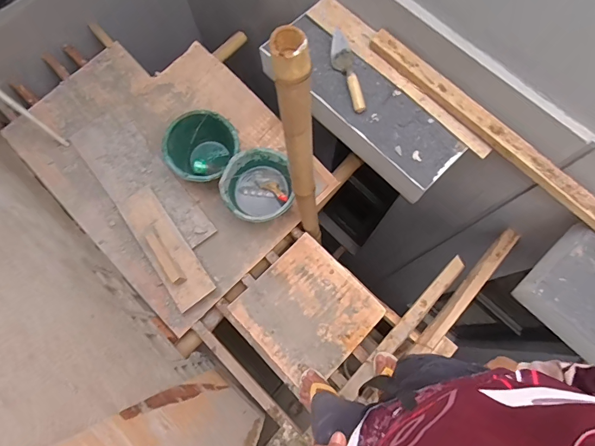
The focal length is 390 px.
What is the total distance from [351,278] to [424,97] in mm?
664

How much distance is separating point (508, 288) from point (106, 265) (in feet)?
6.785

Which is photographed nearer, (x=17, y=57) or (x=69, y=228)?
(x=69, y=228)

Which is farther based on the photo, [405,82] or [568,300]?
[405,82]

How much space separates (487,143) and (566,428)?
1.000 meters

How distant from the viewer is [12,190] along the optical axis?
1.114 metres

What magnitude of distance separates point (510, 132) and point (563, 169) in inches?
7.05

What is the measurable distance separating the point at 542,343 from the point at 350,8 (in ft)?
6.377

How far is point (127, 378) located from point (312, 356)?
2.296 ft

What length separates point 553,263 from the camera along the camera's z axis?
3.512 ft

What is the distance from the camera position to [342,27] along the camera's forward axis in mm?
1246

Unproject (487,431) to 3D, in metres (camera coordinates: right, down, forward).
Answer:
(0.153, 0.168, 0.312)

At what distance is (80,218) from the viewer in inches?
58.79

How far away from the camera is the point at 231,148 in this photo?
1.500 m

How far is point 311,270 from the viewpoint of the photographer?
1.448 meters

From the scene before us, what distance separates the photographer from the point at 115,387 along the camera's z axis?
2.342 ft

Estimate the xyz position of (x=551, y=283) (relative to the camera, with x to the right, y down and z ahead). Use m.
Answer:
(0.698, 0.167, 1.064)

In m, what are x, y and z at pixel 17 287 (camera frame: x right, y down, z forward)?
(-0.504, 0.117, 0.694)

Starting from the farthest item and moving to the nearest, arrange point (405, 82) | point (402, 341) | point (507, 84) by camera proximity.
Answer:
point (402, 341) > point (405, 82) > point (507, 84)

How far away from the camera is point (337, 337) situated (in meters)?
1.372

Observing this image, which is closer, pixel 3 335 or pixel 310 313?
pixel 3 335

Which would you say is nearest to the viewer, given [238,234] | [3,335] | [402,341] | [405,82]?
[3,335]

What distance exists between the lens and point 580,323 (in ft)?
3.363
